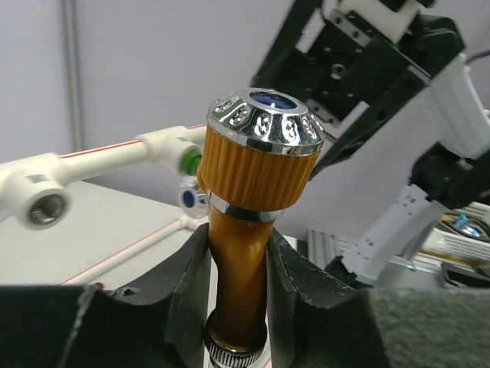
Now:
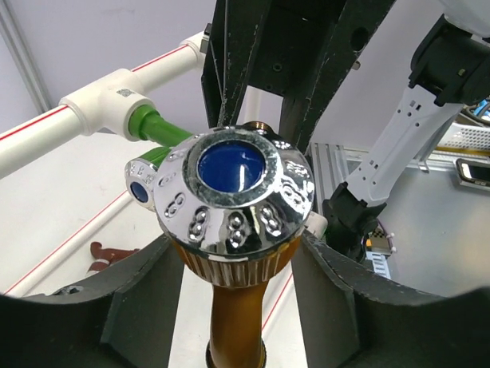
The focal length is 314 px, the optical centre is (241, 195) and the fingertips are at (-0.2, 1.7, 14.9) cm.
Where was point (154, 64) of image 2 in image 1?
[202, 127]
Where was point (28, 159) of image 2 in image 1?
[104, 170]
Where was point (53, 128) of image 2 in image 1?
[126, 153]
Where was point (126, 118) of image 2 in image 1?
[180, 156]
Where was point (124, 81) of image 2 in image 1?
[181, 133]
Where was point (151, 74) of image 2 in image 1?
[200, 133]
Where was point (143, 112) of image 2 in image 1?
[193, 154]
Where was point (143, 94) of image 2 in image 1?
[194, 143]
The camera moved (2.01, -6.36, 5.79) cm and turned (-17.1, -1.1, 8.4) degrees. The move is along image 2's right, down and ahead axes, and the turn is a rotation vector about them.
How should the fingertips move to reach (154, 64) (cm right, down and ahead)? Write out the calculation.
Match in image 1: (202, 127)
Lens distortion: small
Without the rotation = (202, 127) rotated by (17.1, 1.1, -8.4) degrees = (186, 27)
Shift in y = 27 − 64 = -37 px
Pixels from centre = 27 − 195 = -168 px
Depth = (focal length × move down − pixels from centre × move ahead) ÷ shift = (314 × (-6.36) − (-168) × 5.79) ÷ (-37) = (-1997.04 − (-972.72)) ÷ (-37) = -1024.32 ÷ (-37) = 27.7 cm
Right of the camera = (x − centre x) × depth ÷ focal length = (154 − 241) × 27.7 ÷ 314 = -7.7 cm
Down from the camera = (y − centre y) × depth ÷ focal length = (64 − 195) × 27.7 ÷ 314 = -11.6 cm
Offset = (right, down, depth) − fingertips = (-7.7, -11.6, 27.7) − (-0.2, 1.7, 14.9) = (-7.5, -13.3, 12.8) cm
Between the fingers? no
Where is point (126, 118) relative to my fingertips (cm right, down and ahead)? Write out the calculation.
Match in image 1: (180, 156)
Lens distortion: small
Without the rotation = (180, 156) rotated by (17.1, 1.1, -8.4) degrees = (169, 65)
Shift in y = 65 − 118 = -53 px
Pixels from centre = 65 − 195 = -130 px
Depth = (focal length × move down − pixels from centre × move ahead) ÷ shift = (314 × (-6.36) − (-130) × 5.79) ÷ (-53) = (-1997.04 − (-752.7)) ÷ (-53) = -1244.34 ÷ (-53) = 23.5 cm
Right of the camera = (x − centre x) × depth ÷ focal length = (126 − 241) × 23.5 ÷ 314 = -8.6 cm
Down from the camera = (y − centre y) × depth ÷ focal length = (118 − 195) × 23.5 ÷ 314 = -5.8 cm
Offset = (right, down, depth) − fingertips = (-8.6, -5.8, 23.5) − (-0.2, 1.7, 14.9) = (-8.4, -7.5, 8.6) cm
Between the fingers? no
